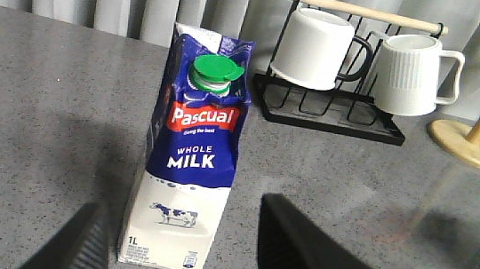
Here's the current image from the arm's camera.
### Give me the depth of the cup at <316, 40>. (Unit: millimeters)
577

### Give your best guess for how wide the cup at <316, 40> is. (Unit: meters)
0.128

